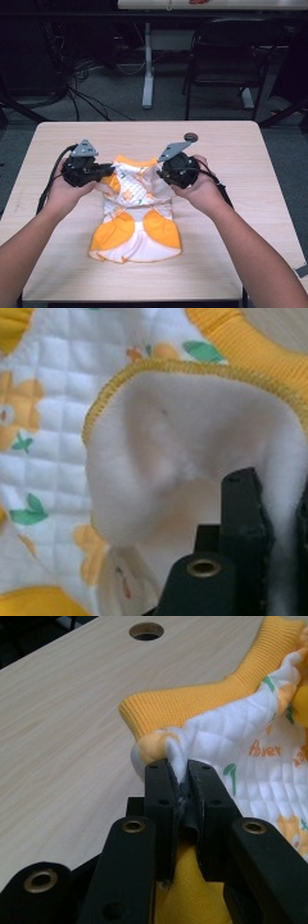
Prompt: Quick check: how far is the garment near 195,441 from pixel 85,558? In cm, please. Roughly is fine. Format: JSON
Response: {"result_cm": 9}

Prompt: Check whether the garment near 195,441 lies at a greater depth than pixel 85,558. Format: JSON
Response: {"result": false}

Prompt: Which is further into the scene, pixel 116,401 or pixel 293,337? Format: JSON
Response: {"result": "pixel 293,337"}

Prompt: Is pixel 219,473 in excess of 20 cm from the lens? Format: JSON
Response: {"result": false}

Prompt: Give an estimate of the distance between pixel 191,369 and pixel 219,473. In cm, please. Roughly is fine. Format: JSON
Response: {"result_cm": 3}

Prompt: depth of pixel 278,426
In cm, please. Roughly is fine. Format: JSON
Response: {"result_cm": 9}

Prompt: Estimate the distance from the camera to pixel 191,369. In cm, please. Roughly is fine. Format: JSON
Response: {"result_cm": 9}

